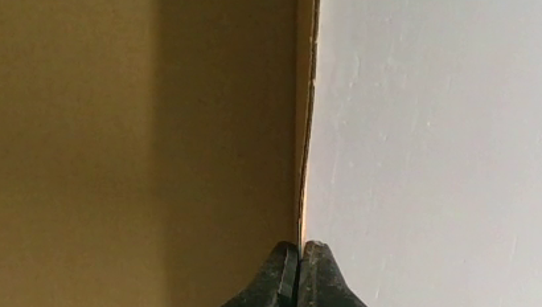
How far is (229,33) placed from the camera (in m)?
0.165

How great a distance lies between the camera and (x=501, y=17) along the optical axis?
0.528m

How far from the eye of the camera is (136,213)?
0.570 ft

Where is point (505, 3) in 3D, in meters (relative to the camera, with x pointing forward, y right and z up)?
(0.524, 0.220, 0.140)

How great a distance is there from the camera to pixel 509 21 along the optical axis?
52.6 centimetres

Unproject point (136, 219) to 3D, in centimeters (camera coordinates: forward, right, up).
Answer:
(17.4, -3.9, -2.0)

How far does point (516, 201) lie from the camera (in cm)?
55.4

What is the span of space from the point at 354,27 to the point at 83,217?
45.2cm

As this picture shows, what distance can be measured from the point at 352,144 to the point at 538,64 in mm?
200

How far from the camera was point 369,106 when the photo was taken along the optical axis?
0.592 meters

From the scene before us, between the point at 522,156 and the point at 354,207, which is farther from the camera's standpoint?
the point at 354,207

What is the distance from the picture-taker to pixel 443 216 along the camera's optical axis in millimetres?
585

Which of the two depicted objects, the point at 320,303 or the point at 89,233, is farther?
the point at 89,233

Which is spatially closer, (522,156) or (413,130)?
(522,156)

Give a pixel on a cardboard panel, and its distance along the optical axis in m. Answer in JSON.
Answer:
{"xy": [32, 102], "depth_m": 0.178}

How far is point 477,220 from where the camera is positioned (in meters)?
0.572

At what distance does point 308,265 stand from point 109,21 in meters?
0.097

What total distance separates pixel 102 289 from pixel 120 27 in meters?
0.078
